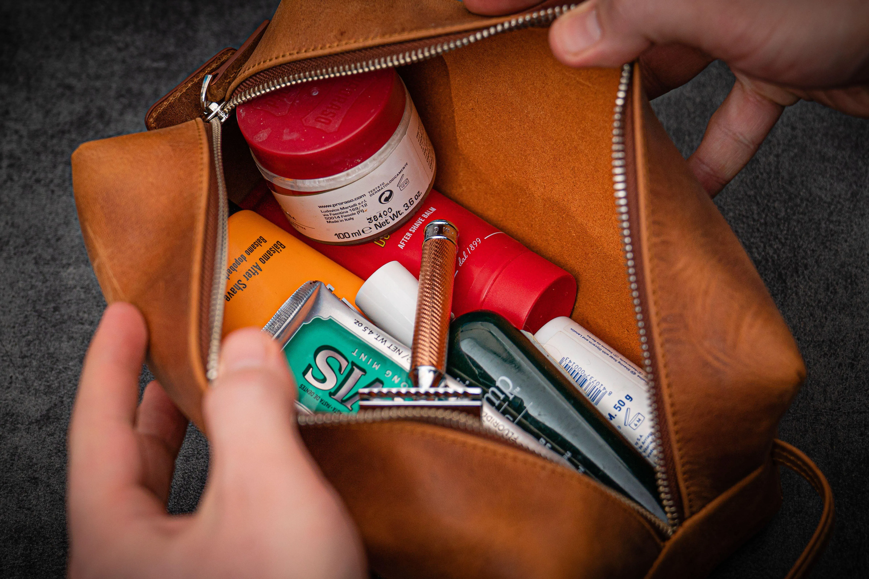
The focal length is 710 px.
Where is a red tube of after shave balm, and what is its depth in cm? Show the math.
Pixel: (476, 265)
Edges: (257, 205), (575, 296)
Apparent size = √((575 - 257)² + (296 - 205)²) = 331 px
Actual size ≈ 13.6 cm
Distance = focal length × actual size / apparent size = 710 × 13.6 / 331 = 29.2 cm
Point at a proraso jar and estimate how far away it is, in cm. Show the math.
Pixel: (341, 155)
Edges: (239, 110), (428, 190)
Apparent size = √((428 - 239)² + (190 - 110)²) = 205 px
Actual size ≈ 7.6 cm
Distance = focal length × actual size / apparent size = 710 × 7.6 / 205 = 26.3 cm
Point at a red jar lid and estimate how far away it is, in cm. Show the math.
Pixel: (323, 124)
Edges: (249, 143), (403, 101)
Apparent size = √((403 - 249)² + (143 - 101)²) = 160 px
Actual size ≈ 5.8 cm
Distance = focal length × actual size / apparent size = 710 × 5.8 / 160 = 25.7 cm
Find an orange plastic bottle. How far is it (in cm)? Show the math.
Pixel: (272, 272)
Edges: (227, 270), (361, 279)
Apparent size = √((361 - 227)² + (279 - 270)²) = 134 px
Actual size ≈ 5.3 cm
Distance = focal length × actual size / apparent size = 710 × 5.3 / 134 = 28.1 cm
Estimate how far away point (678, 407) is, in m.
0.209
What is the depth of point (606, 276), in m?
0.288
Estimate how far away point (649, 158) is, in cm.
20.9
